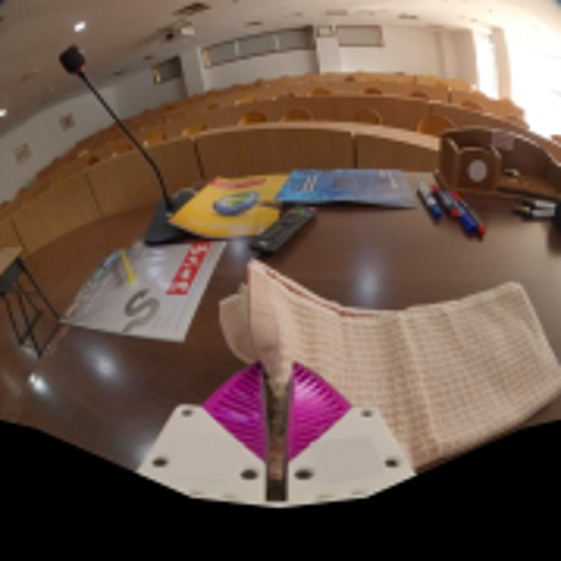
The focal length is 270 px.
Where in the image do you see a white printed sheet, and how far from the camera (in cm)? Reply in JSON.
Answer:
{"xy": [142, 293], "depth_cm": 39.5}

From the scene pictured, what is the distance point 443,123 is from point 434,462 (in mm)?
2714

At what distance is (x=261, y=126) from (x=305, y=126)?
0.501 meters

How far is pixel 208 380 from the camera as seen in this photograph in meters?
0.272

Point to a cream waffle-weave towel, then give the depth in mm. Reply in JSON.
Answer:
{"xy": [424, 355], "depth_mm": 234}

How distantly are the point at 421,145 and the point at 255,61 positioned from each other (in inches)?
249.80

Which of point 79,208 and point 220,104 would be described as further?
point 220,104

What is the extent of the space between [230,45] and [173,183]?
5.357m

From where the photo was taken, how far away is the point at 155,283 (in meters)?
0.408

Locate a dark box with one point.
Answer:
(512, 161)

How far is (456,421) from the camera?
0.172 meters

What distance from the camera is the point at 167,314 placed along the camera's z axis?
1.155ft

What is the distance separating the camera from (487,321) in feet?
0.787

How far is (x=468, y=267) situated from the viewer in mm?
328

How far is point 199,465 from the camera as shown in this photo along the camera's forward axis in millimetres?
69

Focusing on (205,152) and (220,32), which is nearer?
(205,152)

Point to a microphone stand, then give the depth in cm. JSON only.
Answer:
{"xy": [167, 230], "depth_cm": 51.0}

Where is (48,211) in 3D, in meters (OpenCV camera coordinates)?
(-3.218, -0.868, 2.645)

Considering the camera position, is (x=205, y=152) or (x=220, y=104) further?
(x=220, y=104)

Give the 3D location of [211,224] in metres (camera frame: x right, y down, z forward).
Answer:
(-0.134, -0.108, 0.512)

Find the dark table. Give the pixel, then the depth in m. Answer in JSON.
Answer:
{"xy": [117, 380], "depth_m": 0.277}

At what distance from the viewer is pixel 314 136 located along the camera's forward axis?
1839 mm
